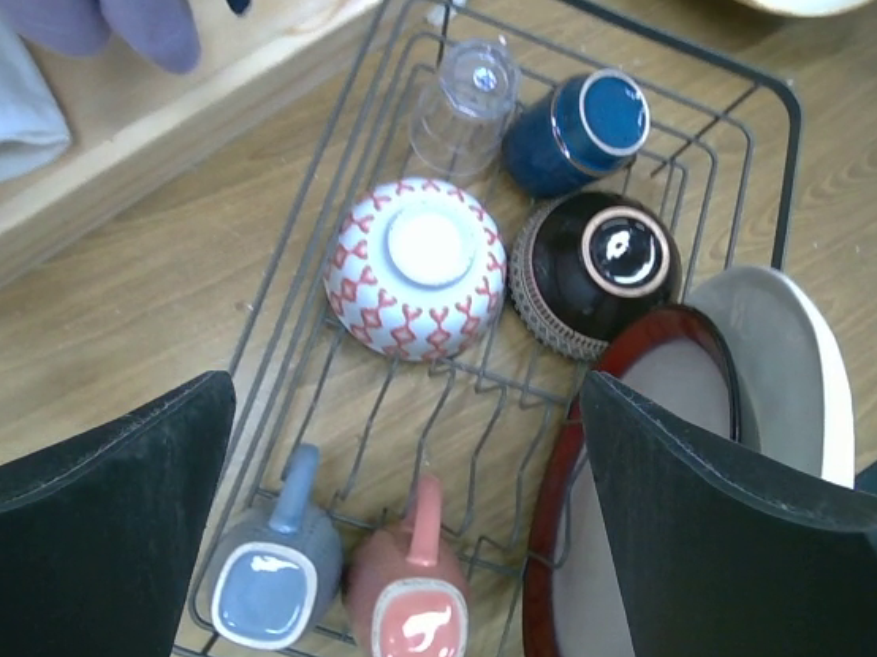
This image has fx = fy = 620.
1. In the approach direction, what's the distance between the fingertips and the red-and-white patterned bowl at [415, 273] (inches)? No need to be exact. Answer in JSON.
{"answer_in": 6}
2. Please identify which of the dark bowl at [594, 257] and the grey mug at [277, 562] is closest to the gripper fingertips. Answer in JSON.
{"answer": "grey mug"}
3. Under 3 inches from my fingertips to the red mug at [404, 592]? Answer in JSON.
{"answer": false}
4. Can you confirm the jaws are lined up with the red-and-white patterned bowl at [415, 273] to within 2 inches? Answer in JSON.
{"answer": false}
